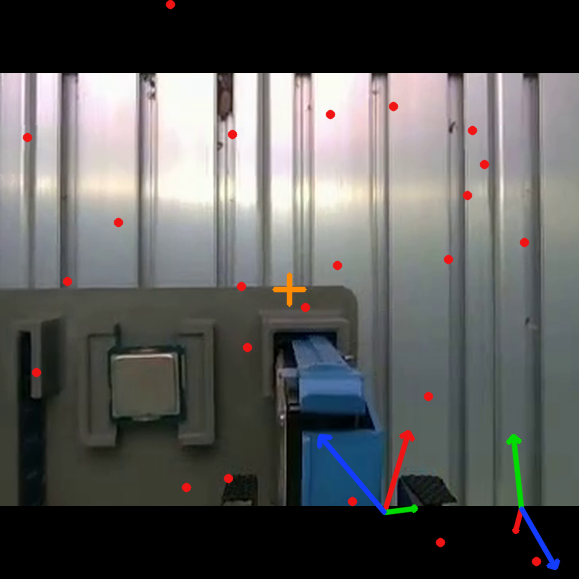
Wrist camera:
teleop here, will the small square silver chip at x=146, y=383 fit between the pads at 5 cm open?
yes
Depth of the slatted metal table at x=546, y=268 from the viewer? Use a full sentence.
The slatted metal table at x=546, y=268 appears at a camera distance of 32.5 cm.
